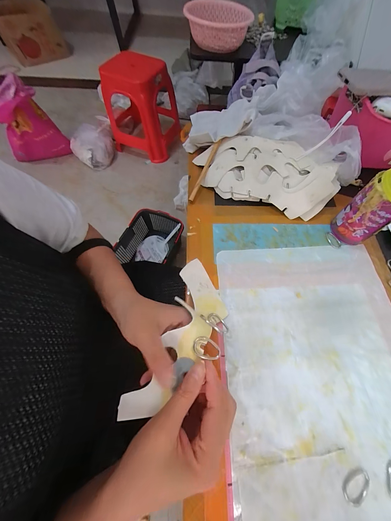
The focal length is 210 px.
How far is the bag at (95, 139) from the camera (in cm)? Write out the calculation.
Edges: (97, 115), (97, 170)
Real size ≈ 36.4 cm
Size in pixels = 170 - 115 = 55 px
Depth = focal length × real size / size in pixels = 210 × 36.4 / 55 = 139.0 cm
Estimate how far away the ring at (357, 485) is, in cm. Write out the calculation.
Edges: (356, 467), (356, 506)
Real size ≈ 4.2 cm
Size in pixels = 506 - 467 = 39 px
Depth = focal length × real size / size in pixels = 210 × 4.2 / 39 = 22.6 cm
